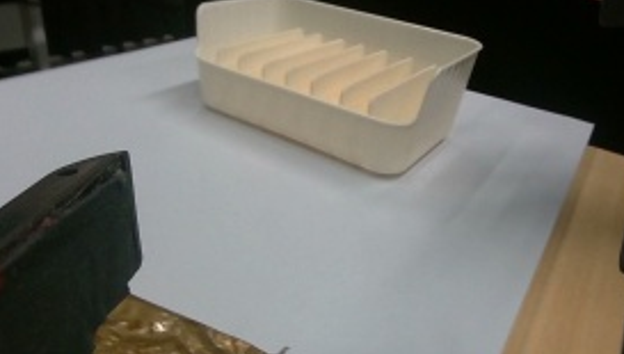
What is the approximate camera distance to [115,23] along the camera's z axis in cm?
225.1

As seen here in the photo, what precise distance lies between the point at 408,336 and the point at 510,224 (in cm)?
14.0

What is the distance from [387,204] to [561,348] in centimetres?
14.0

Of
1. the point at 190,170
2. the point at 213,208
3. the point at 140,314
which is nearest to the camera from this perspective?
the point at 140,314

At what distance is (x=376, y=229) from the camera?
32.5cm

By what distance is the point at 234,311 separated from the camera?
254 millimetres

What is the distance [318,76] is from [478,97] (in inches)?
10.52

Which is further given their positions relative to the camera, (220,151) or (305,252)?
(220,151)

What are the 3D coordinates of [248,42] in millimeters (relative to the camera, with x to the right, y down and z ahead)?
(-64, -137, 499)

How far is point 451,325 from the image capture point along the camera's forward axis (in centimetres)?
25.8

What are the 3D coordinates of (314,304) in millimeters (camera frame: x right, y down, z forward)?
(2, 67, 263)

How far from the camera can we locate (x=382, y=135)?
360 millimetres

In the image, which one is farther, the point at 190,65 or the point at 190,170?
the point at 190,65

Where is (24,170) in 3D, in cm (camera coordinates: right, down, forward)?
(-19.9, -0.5, 34.8)

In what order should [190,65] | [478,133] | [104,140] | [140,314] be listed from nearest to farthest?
[140,314]
[104,140]
[478,133]
[190,65]

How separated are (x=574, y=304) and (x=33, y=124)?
421 millimetres

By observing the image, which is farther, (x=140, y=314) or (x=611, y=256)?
(x=611, y=256)

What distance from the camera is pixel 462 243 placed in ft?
1.05

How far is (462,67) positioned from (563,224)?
0.15 metres

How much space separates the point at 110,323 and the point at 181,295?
50 millimetres

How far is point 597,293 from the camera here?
307 mm

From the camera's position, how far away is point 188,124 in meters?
0.44

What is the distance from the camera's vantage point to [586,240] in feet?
1.17
